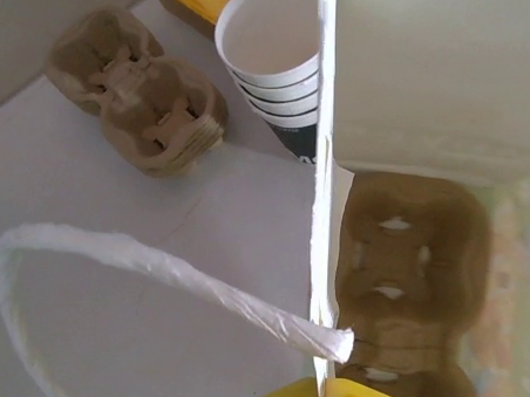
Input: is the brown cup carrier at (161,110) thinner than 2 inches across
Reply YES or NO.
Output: NO
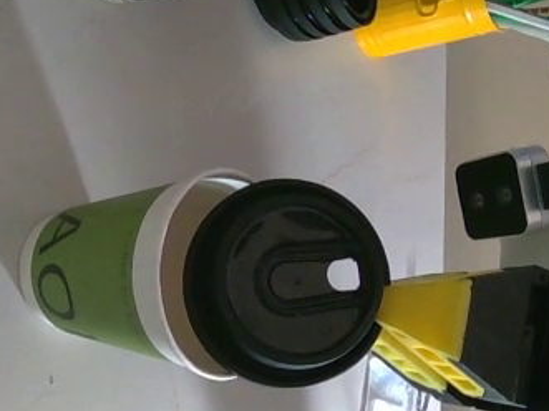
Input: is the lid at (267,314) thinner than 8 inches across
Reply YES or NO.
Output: YES
